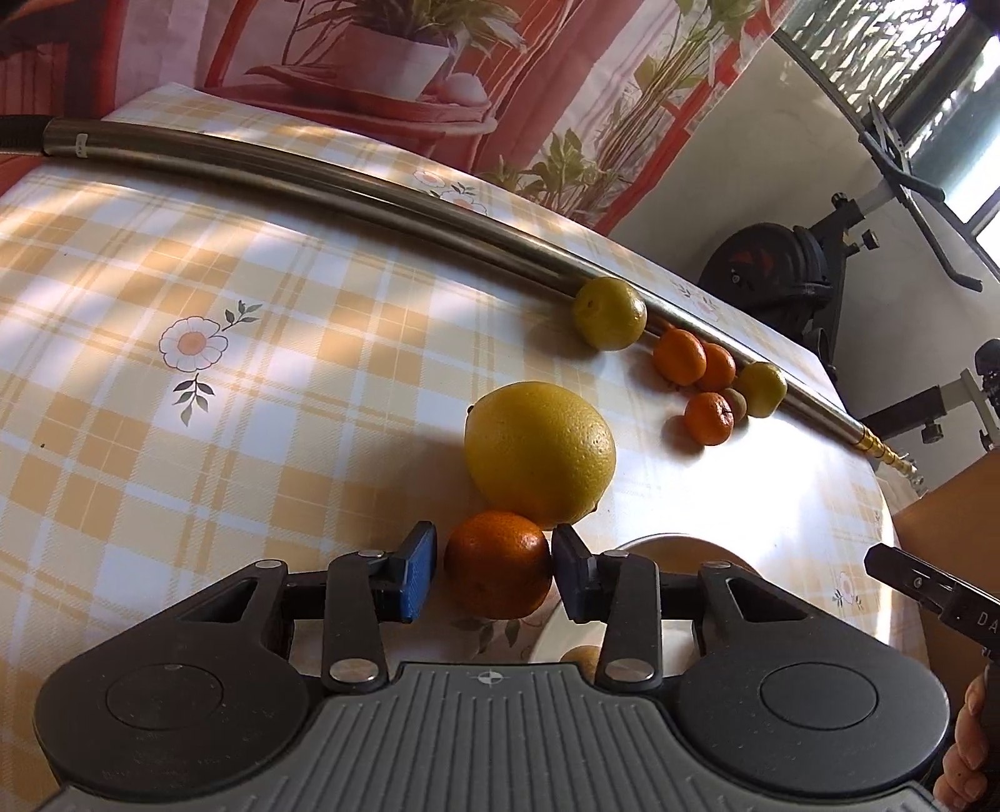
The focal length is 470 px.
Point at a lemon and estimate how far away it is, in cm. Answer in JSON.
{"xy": [539, 449], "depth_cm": 16.3}
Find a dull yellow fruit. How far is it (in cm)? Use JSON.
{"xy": [762, 381], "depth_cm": 32.6}
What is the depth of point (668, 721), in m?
0.049
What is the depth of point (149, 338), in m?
0.159
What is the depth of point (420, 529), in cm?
13.5
